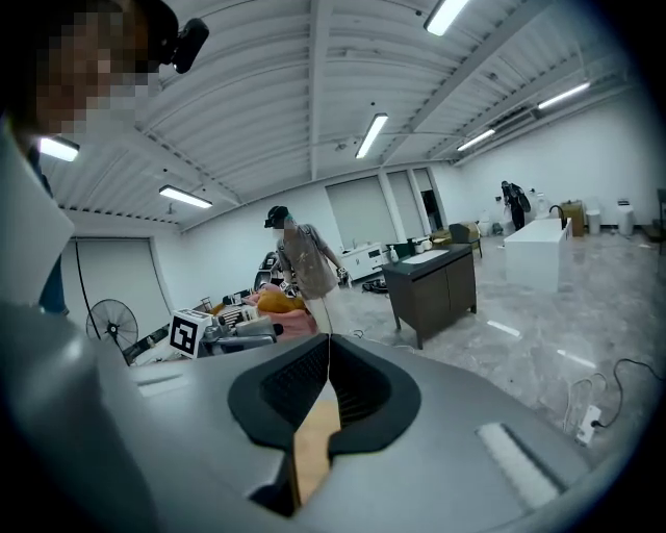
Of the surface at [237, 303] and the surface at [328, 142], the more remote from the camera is the surface at [237, 303].
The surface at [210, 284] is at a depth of 12.3 ft.
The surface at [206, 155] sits 5.5 ft from the camera.
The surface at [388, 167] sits 13.3 ft from the camera.
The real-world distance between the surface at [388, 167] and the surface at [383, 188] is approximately 2.5 ft.
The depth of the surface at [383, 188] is 13.4 ft.
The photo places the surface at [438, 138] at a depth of 9.7 ft.
